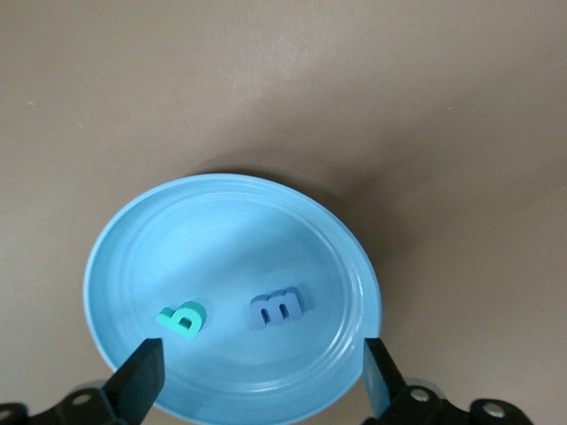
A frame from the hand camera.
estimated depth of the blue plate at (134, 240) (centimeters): 22.9
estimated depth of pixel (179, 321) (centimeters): 24.6
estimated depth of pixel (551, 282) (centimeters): 24.0
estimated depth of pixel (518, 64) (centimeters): 19.7
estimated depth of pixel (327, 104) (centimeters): 20.8
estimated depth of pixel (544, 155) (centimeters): 21.3
